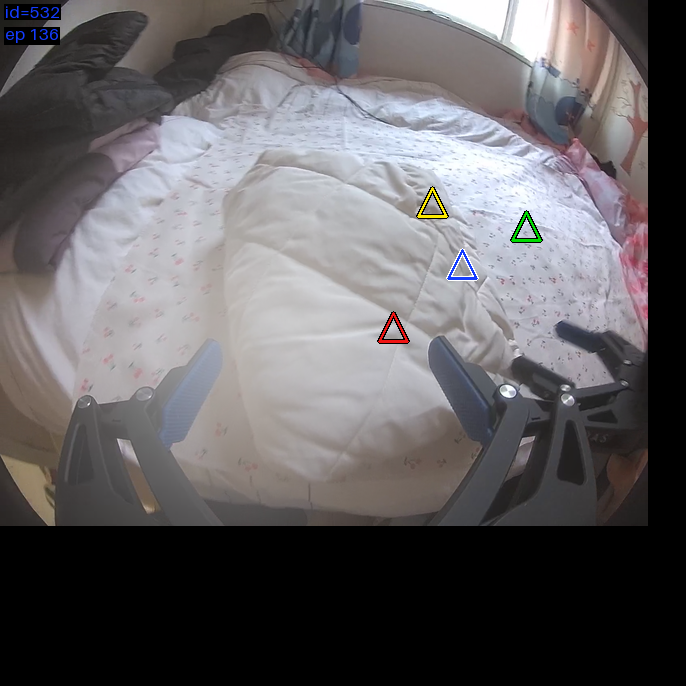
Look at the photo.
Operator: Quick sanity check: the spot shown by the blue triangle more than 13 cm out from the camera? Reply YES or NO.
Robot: YES
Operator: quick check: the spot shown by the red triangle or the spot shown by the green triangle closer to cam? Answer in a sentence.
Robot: From the camera's viewpoint, the closer of the spot shown by the red triangle and the spot shown by the green triangle is the spot shown by the red triangle.
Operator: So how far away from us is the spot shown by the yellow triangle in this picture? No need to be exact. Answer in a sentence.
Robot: The range from the camera to the spot shown by the yellow triangle is 21 cm.
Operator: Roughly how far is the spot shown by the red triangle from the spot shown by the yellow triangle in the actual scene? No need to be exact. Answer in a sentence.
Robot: Going straight from the spot shown by the red triangle to the spot shown by the yellow triangle covers 13 cm.
